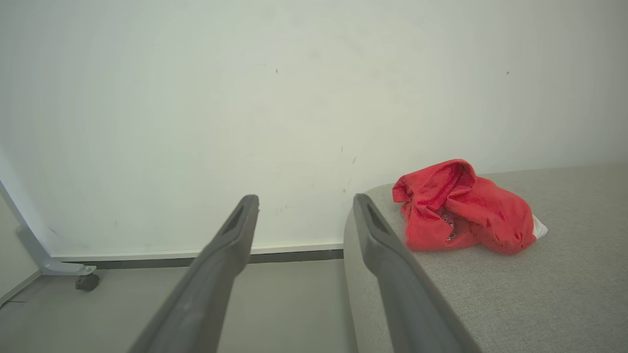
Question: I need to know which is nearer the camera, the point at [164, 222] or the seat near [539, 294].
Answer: The seat near [539, 294]

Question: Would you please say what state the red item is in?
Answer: Crumpled in a heap

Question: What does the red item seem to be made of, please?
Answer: It seems to be made of soft fabric.

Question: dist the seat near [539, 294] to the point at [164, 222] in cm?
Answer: 89.3 centimeters

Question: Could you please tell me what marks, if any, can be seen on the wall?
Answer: The wall has a few small dark specks and scuffs on it.

